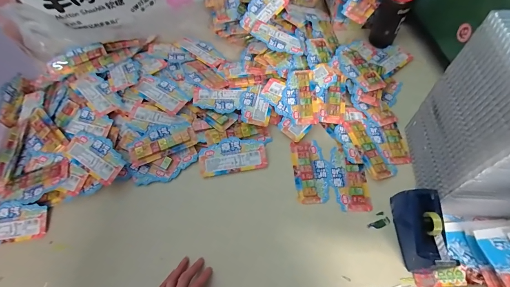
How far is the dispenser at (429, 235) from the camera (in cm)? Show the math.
Opposite edges: (409, 190), (434, 269)
Physical span ~ 14.7 cm
Span in pixels = sqrt((434 - 409)**2 + (269 - 190)**2) = 83 px
Focal length ~ 270 px
Depth = focal length * physical span / span in pixels = 270 * 14.7 / 83 = 47.8 cm
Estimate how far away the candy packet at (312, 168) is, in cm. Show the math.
Opposite edges: (306, 140), (316, 203)
Physical span ~ 13.8 cm
Span in pixels = sqrt((316 - 306)**2 + (203 - 140)**2) = 64 px
Depth = focal length * physical span / span in pixels = 270 * 13.8 / 64 = 58.2 cm
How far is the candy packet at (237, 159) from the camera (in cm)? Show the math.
Opposite edges: (198, 160), (265, 149)
Physical span ~ 15.1 cm
Span in pixels = sqrt((265 - 198)**2 + (160 - 149)**2) = 68 px
Depth = focal length * physical span / span in pixels = 270 * 15.1 / 68 = 60.0 cm
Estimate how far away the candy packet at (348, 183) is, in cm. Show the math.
Opposite edges: (339, 146), (353, 211)
Physical span ~ 14.0 cm
Span in pixels = sqrt((353 - 339)**2 + (211 - 146)**2) = 66 px
Depth = focal length * physical span / span in pixels = 270 * 14.0 / 66 = 57.3 cm
